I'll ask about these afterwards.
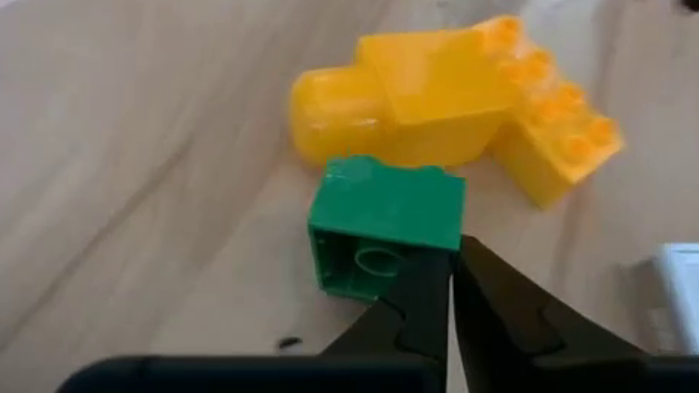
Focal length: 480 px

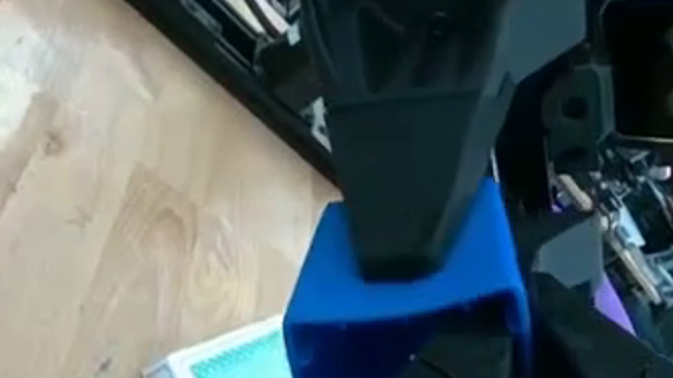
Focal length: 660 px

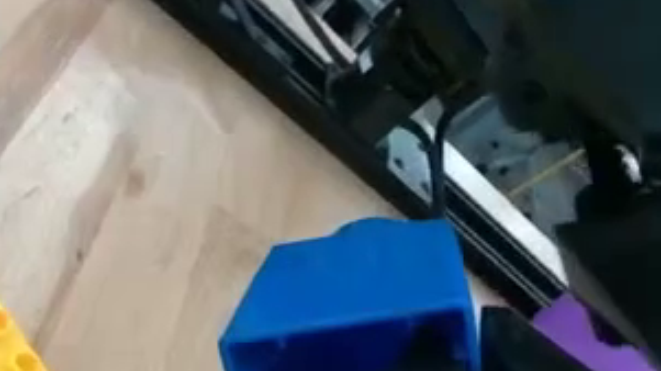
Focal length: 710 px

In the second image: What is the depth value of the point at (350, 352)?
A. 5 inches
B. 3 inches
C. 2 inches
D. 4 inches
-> D. 4 inches
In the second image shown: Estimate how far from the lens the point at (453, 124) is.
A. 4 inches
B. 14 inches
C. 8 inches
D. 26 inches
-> A. 4 inches
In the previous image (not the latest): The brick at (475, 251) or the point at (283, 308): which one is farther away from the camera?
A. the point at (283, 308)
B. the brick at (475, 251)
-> A. the point at (283, 308)
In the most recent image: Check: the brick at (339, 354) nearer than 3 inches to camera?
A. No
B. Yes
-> A. No
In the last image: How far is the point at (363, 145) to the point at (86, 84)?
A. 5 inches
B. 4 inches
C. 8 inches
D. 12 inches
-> C. 8 inches
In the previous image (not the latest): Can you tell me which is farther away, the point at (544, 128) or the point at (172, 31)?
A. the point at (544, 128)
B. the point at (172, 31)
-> B. the point at (172, 31)
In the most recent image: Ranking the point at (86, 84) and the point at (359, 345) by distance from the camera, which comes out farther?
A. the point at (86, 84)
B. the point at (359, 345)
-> A. the point at (86, 84)
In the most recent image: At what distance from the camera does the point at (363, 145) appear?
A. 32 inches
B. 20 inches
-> B. 20 inches
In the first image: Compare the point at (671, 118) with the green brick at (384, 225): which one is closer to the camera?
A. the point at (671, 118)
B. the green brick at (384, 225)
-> B. the green brick at (384, 225)
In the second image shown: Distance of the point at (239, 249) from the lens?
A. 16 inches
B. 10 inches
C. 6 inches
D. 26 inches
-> A. 16 inches
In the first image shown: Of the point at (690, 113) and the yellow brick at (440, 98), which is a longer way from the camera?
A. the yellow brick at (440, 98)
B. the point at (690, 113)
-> B. the point at (690, 113)
